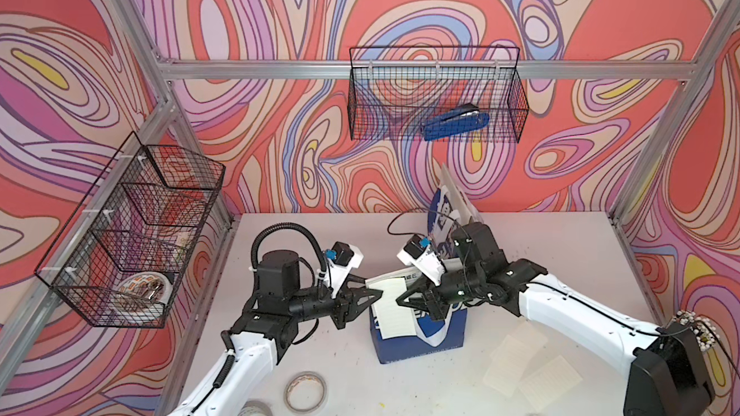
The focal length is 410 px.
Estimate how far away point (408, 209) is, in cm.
125.2
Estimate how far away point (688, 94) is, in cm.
94.0
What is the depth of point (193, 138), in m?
1.033
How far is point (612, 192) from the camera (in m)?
1.213
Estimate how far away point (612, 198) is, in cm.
122.8
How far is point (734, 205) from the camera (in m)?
0.822
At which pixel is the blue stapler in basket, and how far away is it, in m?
(463, 119), 0.908 m
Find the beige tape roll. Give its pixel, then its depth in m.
(305, 392), 0.890 m
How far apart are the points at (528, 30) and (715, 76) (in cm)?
41.7
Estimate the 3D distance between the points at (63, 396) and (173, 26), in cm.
73.3
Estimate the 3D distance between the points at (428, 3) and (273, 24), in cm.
32.6
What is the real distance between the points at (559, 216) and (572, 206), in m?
0.051
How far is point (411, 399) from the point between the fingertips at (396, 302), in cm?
24.0
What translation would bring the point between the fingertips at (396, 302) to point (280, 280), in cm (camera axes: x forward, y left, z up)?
-16.3, 17.5, 5.2
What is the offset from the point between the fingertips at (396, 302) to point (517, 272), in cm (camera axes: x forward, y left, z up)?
-15.8, -19.0, 6.6
